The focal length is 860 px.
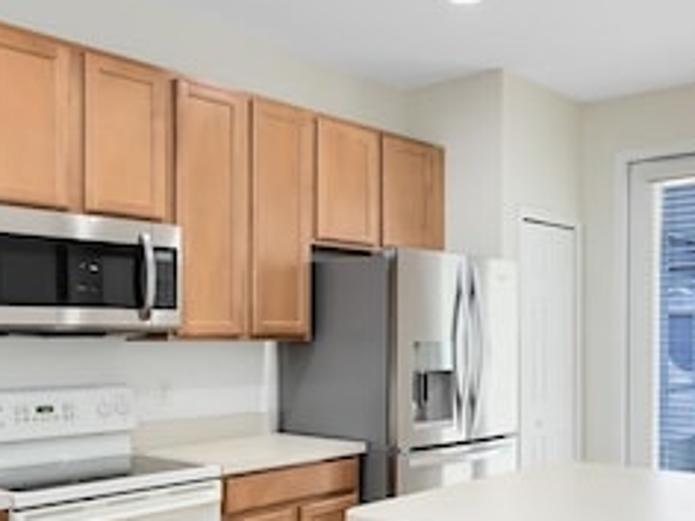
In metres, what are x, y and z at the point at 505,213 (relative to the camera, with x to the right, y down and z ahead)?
(0.82, -0.23, 4.35)

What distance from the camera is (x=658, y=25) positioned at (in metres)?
3.74

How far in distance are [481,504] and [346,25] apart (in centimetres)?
239

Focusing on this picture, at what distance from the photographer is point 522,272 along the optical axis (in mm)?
4439

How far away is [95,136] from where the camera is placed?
319cm

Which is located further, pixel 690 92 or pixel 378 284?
pixel 690 92

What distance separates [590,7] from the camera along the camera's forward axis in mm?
3580

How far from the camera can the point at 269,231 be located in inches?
147

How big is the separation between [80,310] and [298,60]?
6.11 feet

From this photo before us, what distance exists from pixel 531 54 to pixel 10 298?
2.63 meters

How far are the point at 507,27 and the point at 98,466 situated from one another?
8.21 ft

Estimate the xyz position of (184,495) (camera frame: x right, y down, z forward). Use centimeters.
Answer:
(-55, 82, 297)

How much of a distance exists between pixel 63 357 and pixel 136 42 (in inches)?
51.5

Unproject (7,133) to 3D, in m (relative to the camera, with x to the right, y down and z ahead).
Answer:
(-1.09, -0.40, 2.98)

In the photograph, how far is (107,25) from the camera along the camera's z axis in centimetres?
359

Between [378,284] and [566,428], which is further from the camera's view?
[566,428]

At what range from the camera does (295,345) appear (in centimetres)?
405

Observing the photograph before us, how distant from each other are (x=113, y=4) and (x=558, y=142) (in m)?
2.45

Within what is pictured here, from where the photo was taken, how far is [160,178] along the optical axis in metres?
3.37

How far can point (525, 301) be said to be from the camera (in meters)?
4.45
